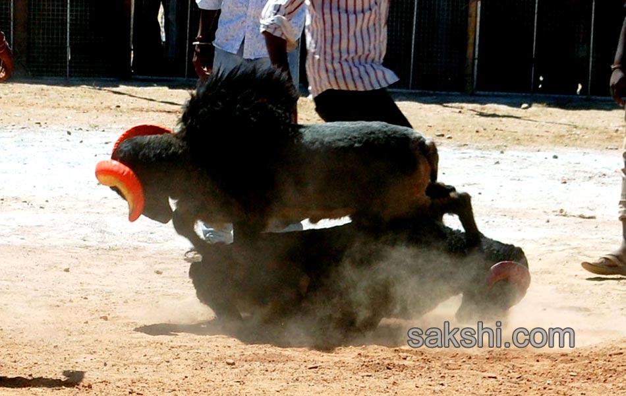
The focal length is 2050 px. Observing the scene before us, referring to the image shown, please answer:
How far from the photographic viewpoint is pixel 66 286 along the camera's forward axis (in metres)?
12.9

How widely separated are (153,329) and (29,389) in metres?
2.64

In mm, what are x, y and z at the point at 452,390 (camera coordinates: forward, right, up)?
(8711, 591, -815)

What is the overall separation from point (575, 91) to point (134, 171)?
91.8 feet

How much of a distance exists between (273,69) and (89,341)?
2252 millimetres

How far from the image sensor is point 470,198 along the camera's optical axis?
11.6 m

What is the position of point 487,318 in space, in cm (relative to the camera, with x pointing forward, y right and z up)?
(1116, 95, -65)

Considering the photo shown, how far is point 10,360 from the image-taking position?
30.9ft

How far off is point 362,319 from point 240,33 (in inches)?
147

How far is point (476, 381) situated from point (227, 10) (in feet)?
19.8

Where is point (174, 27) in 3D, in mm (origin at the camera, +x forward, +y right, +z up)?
(39937, -2697, 3312)

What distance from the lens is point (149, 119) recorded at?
29.4 metres

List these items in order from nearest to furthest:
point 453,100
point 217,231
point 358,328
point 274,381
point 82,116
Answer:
point 274,381, point 358,328, point 217,231, point 82,116, point 453,100

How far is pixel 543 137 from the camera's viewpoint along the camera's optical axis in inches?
1108

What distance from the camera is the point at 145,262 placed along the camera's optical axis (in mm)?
14359

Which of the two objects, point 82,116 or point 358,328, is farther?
point 82,116

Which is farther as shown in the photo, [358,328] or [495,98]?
[495,98]

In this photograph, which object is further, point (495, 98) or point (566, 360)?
point (495, 98)

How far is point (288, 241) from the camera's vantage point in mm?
11602

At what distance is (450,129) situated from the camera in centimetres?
2920

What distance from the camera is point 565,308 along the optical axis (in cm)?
1229

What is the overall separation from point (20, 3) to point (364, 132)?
27902mm

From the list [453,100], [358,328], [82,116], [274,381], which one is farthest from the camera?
[453,100]
